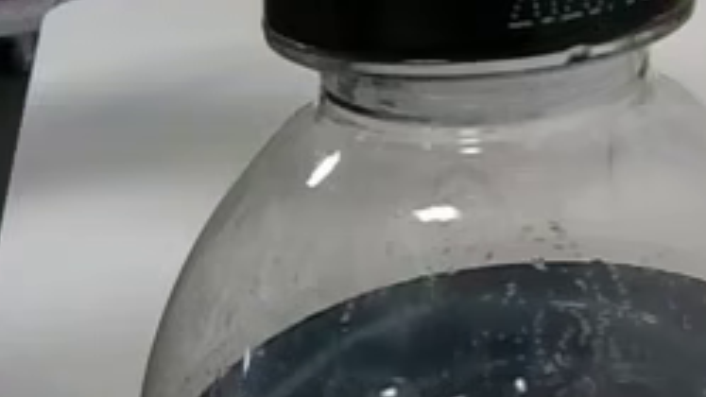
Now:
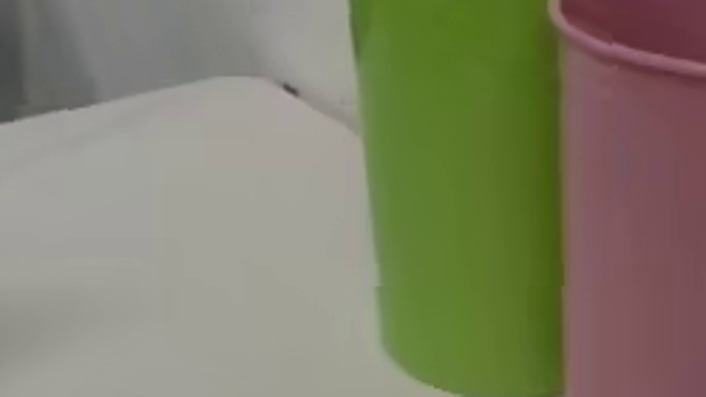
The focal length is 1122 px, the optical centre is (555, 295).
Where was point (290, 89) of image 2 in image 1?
out of view
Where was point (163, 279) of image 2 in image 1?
out of view
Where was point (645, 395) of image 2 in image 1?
out of view
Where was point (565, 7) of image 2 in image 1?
out of view
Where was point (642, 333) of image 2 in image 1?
out of view
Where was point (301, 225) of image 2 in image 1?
out of view
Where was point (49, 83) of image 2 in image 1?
out of view
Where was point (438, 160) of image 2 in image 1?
out of view
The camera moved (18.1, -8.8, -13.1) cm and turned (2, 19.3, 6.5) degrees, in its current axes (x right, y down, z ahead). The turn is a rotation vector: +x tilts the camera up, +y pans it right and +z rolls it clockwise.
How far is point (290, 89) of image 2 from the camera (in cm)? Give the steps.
Match in image 1: out of view, so can't triangulate
Estimated depth: about 99.1 cm
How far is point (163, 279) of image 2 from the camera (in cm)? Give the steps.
Match in image 1: out of view, so can't triangulate
Estimated depth: about 67.9 cm
